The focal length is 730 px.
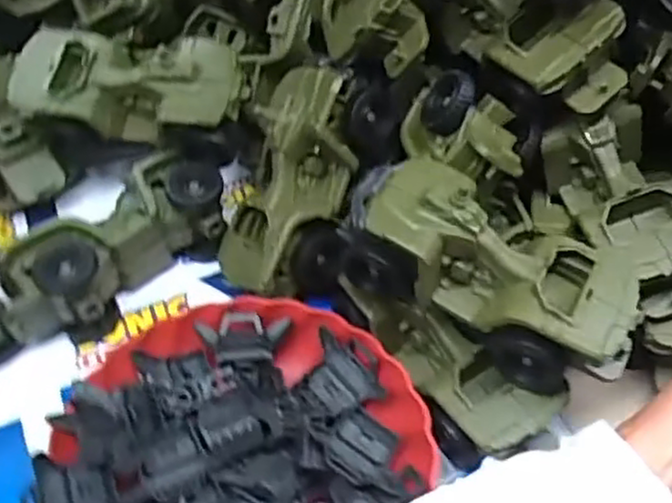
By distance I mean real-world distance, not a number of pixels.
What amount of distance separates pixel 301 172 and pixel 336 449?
0.204 m

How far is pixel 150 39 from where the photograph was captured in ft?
2.114

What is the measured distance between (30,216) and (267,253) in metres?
0.247

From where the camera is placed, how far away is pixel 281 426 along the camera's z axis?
19.12 inches

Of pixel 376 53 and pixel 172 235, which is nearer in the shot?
pixel 376 53

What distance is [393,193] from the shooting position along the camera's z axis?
1.490 ft

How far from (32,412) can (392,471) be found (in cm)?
26.2

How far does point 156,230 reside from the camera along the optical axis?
0.560 meters

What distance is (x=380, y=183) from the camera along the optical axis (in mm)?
458

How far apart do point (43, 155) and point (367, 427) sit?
346 mm

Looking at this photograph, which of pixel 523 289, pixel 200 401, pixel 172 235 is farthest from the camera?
pixel 172 235

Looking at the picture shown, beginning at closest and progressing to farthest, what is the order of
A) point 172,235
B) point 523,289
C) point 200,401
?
1. point 523,289
2. point 200,401
3. point 172,235

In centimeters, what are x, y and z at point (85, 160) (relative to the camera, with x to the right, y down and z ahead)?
(-23.2, -8.4, 67.3)

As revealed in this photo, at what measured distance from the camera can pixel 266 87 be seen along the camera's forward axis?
0.615 m

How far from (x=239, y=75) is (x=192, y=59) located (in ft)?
0.121

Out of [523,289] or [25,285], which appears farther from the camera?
[25,285]

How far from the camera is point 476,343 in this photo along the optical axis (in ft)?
1.605

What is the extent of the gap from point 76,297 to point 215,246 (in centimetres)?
12.3

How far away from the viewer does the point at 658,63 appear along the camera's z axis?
0.496 m

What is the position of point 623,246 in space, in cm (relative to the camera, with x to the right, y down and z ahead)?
(19.1, -0.3, 47.9)

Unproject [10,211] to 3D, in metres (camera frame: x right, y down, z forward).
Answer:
(-0.280, -0.035, 0.629)

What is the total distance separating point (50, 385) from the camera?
1.779ft

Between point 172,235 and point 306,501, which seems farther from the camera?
point 172,235
